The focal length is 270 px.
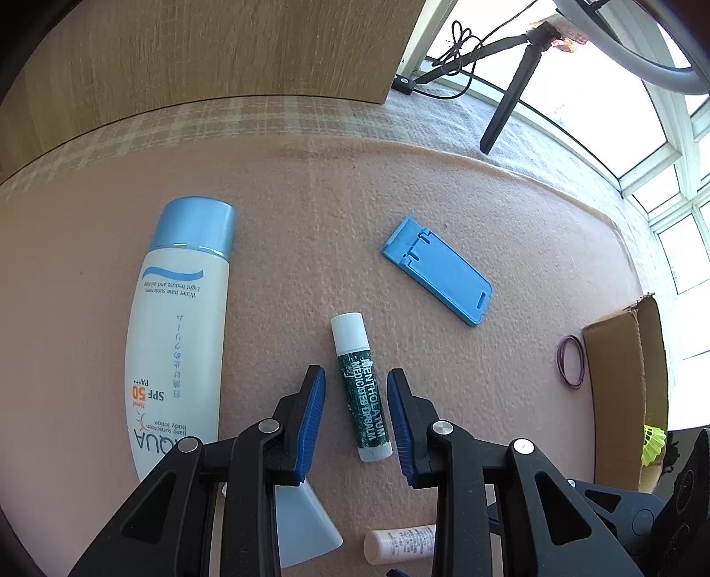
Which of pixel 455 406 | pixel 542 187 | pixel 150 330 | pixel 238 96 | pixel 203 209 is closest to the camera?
pixel 150 330

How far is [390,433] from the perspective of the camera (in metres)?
0.126

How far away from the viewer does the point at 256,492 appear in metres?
0.052

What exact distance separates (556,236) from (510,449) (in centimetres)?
26.5

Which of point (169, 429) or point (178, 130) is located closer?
point (169, 429)

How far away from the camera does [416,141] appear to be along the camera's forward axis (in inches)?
8.24

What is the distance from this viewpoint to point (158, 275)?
0.092 m

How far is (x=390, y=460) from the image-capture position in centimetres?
12.2

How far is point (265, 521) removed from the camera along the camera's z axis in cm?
4.6

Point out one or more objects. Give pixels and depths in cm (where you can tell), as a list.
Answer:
- cardboard box (630, 386)
- green Mentholatum lip balm stick (362, 386): 11.3 cm
- blue phone stand (439, 275): 15.8 cm
- white sunscreen bottle (178, 337): 8.9 cm
- tripod (506, 98): 19.6 cm
- wooden panel (213, 53)

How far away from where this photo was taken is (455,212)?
18.8 centimetres

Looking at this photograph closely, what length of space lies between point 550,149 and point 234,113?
1.642 ft

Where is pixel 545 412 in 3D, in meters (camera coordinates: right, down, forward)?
(0.142, 0.083, 0.159)

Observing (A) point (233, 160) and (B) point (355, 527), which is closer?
(B) point (355, 527)

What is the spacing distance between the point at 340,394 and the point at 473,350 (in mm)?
86

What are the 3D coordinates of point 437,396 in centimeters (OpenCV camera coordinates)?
(4.4, 5.2, 14.0)

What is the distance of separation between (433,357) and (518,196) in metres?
0.202

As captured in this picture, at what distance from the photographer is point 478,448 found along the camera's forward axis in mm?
64
